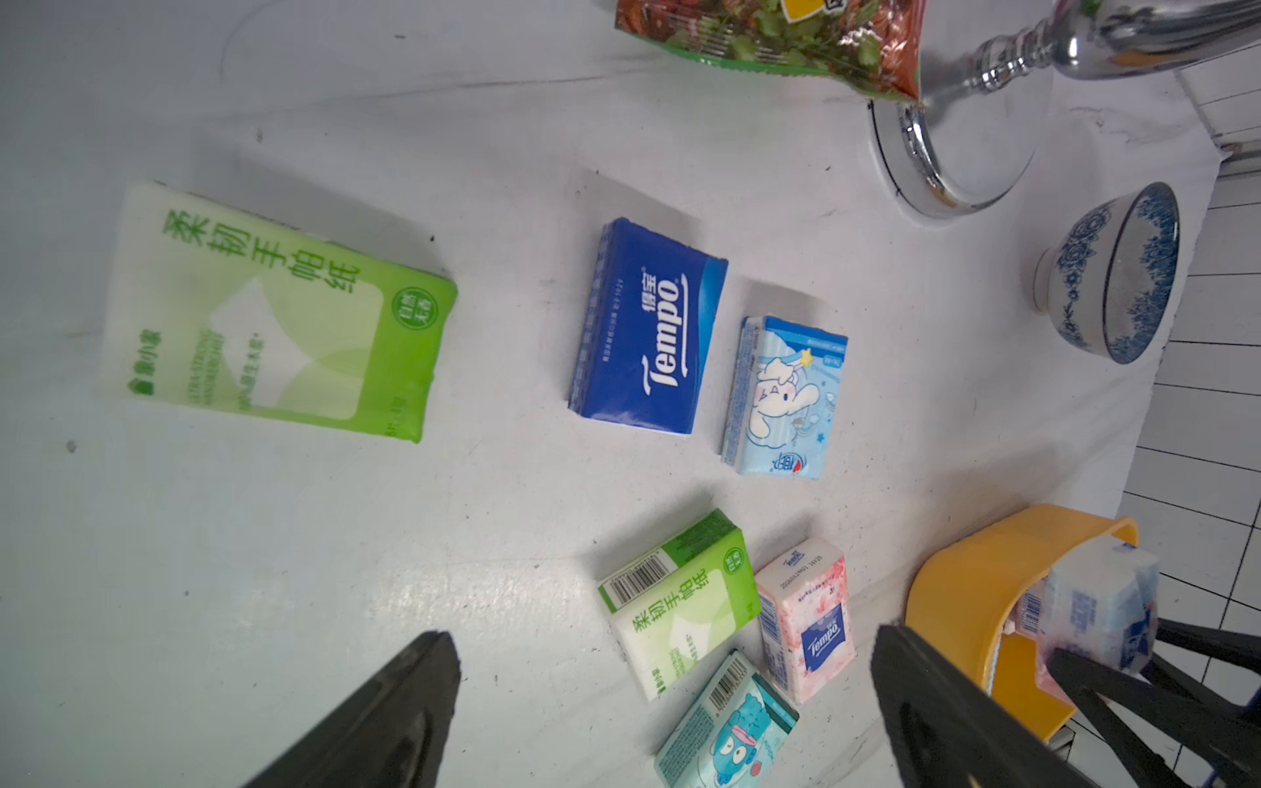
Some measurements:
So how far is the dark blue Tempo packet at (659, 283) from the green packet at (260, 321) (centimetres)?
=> 12.4 cm
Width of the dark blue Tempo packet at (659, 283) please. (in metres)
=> 0.053 m
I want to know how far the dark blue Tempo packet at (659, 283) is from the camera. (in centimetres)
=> 17.3 cm
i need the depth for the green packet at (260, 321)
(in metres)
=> 0.120 m
